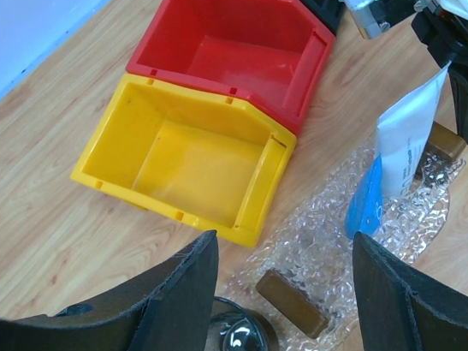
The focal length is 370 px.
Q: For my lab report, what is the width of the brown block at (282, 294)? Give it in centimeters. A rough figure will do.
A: 2cm
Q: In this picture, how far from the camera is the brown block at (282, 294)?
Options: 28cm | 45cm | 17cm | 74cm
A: 28cm
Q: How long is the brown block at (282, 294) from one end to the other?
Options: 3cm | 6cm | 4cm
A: 6cm
